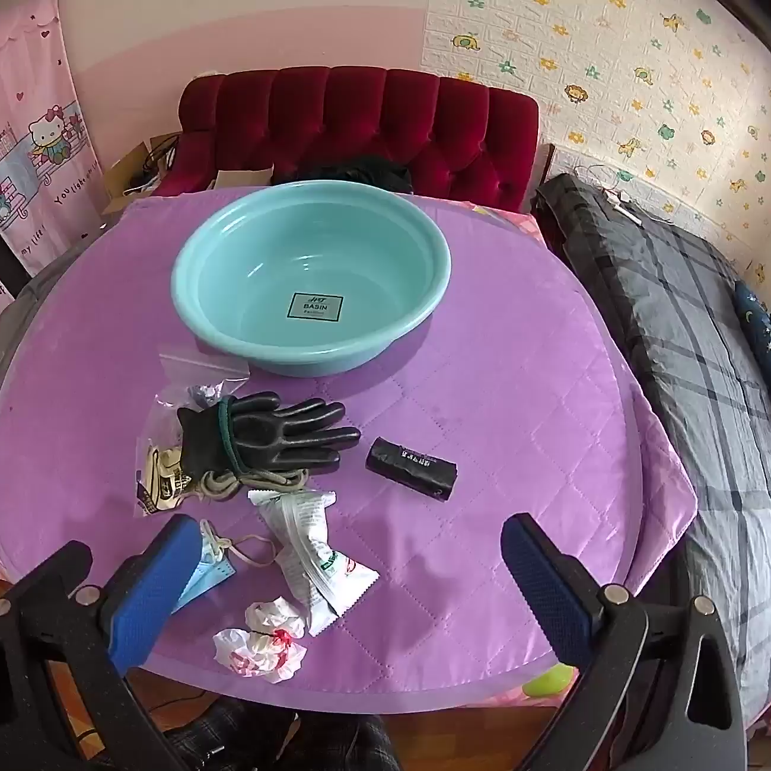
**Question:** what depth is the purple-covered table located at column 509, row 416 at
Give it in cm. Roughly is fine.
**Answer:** Around 34 cm

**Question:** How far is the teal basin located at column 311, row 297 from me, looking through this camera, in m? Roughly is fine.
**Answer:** Around 0.41 m

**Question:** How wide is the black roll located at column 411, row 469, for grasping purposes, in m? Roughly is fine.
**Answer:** Around 0.03 m

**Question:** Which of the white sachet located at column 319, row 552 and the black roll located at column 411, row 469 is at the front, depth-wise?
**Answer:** The white sachet

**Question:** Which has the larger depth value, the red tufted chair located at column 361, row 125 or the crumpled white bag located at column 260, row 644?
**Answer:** The red tufted chair

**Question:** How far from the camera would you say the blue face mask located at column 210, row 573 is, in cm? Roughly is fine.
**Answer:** Around 26 cm

